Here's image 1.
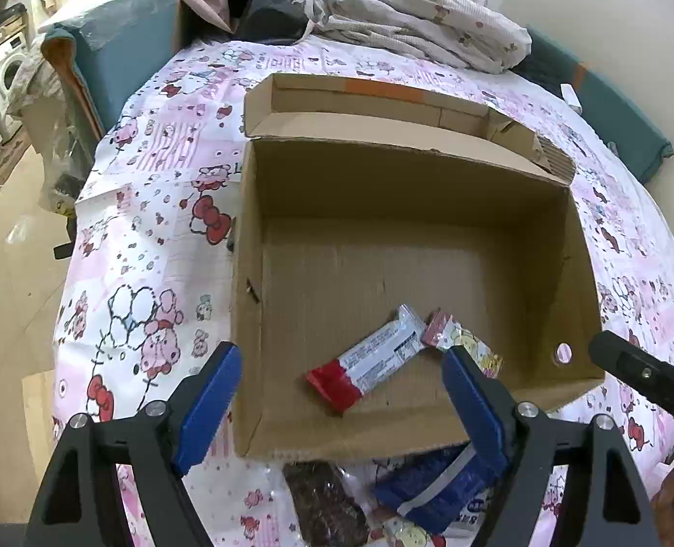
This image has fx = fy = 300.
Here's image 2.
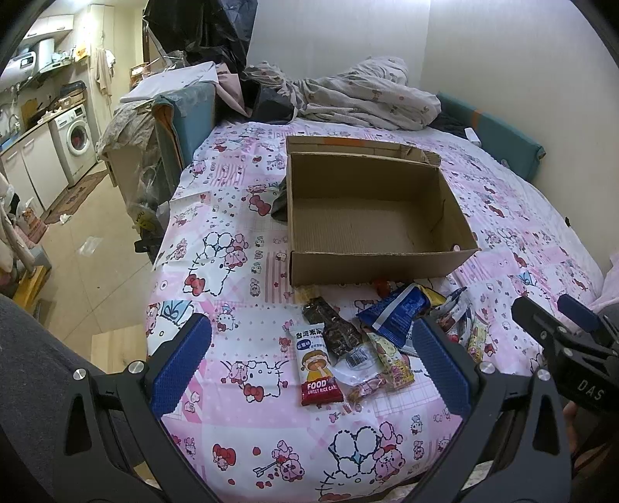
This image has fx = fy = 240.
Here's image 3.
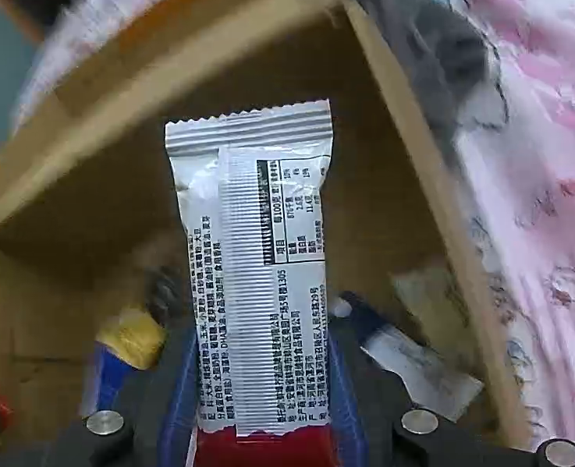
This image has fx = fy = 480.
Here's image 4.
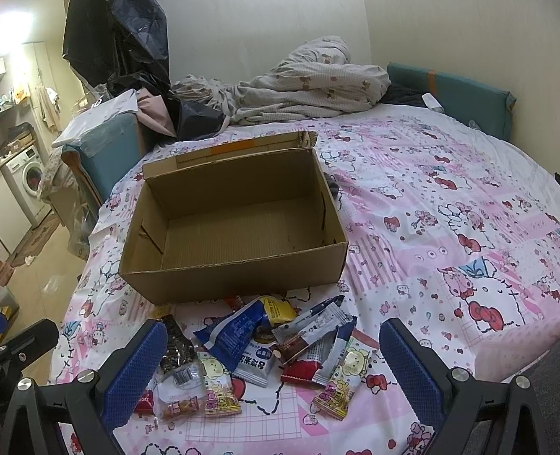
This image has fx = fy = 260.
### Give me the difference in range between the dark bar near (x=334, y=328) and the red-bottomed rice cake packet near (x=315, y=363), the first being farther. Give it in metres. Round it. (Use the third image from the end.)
0.05 m

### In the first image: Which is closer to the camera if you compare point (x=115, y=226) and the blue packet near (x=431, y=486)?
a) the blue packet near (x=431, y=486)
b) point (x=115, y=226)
a) the blue packet near (x=431, y=486)

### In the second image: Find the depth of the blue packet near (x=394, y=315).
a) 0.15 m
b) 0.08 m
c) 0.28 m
c) 0.28 m

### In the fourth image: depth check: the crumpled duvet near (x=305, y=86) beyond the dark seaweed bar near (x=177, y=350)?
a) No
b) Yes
b) Yes

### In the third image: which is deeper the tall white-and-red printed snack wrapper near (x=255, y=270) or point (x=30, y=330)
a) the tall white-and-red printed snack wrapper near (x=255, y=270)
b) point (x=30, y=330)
b) point (x=30, y=330)

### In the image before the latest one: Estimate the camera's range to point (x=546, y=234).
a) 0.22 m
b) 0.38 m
a) 0.22 m

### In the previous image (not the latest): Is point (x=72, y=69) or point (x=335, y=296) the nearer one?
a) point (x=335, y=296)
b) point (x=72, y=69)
a) point (x=335, y=296)

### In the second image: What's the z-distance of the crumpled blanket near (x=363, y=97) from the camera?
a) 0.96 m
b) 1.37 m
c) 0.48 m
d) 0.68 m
a) 0.96 m

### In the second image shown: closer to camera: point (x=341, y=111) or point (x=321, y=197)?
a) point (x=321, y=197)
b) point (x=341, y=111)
a) point (x=321, y=197)

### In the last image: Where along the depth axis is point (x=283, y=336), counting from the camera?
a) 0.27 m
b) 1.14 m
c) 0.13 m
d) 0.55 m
a) 0.27 m

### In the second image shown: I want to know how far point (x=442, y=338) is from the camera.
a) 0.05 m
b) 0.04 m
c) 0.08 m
c) 0.08 m

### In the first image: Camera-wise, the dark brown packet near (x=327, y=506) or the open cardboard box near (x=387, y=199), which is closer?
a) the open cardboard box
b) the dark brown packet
b) the dark brown packet

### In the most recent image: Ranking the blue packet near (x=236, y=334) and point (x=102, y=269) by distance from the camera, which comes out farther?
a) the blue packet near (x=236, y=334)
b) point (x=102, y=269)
b) point (x=102, y=269)

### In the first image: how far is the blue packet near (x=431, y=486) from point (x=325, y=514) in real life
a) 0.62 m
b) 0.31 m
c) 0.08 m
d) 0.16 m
c) 0.08 m

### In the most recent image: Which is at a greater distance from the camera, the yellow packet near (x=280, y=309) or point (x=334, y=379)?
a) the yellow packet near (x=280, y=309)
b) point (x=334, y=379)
a) the yellow packet near (x=280, y=309)

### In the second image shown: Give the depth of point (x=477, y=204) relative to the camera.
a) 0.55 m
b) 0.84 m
a) 0.55 m

